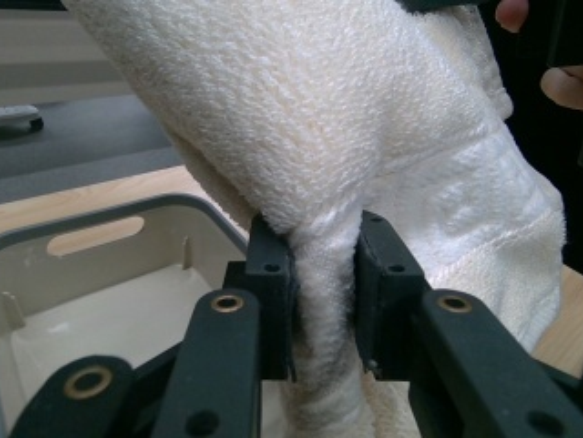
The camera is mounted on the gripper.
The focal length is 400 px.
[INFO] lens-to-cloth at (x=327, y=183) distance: 9 cm
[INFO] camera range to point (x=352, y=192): 9 cm
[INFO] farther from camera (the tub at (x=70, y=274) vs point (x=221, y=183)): the tub at (x=70, y=274)
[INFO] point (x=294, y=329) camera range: 9 cm
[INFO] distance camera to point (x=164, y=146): 181 cm
